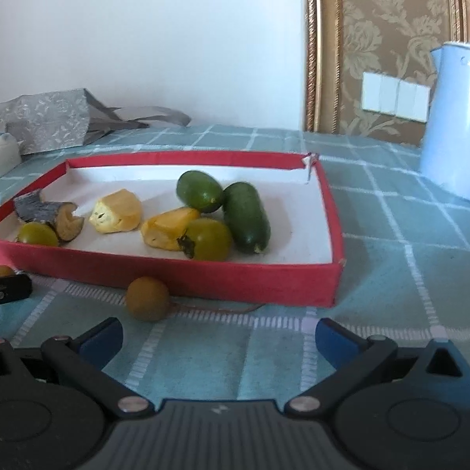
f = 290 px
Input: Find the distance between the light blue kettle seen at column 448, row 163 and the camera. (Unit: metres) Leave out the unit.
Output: 0.316
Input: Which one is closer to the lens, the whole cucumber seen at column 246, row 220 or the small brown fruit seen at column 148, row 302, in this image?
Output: small brown fruit
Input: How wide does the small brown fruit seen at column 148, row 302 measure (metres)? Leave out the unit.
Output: 0.026
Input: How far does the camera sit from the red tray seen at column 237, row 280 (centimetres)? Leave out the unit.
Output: 16.8
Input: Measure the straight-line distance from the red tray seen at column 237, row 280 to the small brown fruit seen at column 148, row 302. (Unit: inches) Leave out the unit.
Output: 2.1
